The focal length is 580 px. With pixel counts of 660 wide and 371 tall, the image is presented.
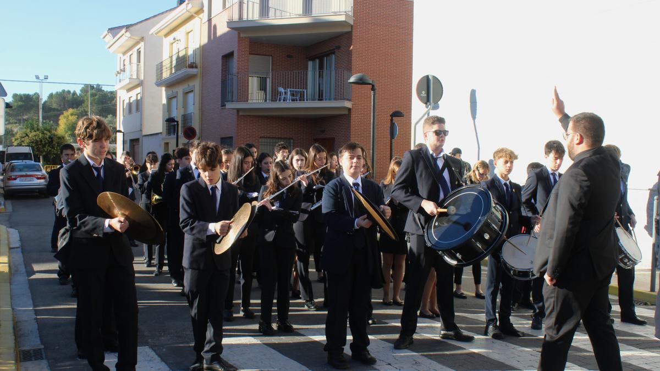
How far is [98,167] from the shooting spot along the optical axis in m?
4.85

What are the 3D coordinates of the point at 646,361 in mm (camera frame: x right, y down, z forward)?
(3016, 1677, 5535)

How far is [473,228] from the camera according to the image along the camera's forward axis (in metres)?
5.26

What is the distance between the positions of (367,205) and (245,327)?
99.7 inches

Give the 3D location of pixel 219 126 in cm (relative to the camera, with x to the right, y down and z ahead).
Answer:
(-520, -280, 2739)

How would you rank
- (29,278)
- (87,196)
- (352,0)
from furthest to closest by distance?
1. (352,0)
2. (29,278)
3. (87,196)

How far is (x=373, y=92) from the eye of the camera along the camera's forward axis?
579 inches

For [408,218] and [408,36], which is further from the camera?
[408,36]

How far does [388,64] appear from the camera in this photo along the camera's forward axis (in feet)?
76.7

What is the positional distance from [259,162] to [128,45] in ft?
129

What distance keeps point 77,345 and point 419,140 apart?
13.2 meters

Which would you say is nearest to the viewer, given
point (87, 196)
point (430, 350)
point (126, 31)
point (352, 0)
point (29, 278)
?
point (87, 196)

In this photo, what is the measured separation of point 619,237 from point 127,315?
530 centimetres

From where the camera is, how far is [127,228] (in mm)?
4691

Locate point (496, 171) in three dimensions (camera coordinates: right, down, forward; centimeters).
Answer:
(199, -16, 694)

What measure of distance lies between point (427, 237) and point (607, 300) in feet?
5.69

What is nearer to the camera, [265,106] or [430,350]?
[430,350]

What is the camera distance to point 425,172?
19.2 feet

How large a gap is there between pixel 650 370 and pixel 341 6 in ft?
65.8

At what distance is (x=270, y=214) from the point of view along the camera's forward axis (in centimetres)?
639

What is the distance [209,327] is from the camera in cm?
500

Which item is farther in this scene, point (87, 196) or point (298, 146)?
point (298, 146)

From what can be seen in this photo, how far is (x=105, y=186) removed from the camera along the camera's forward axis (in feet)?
15.9
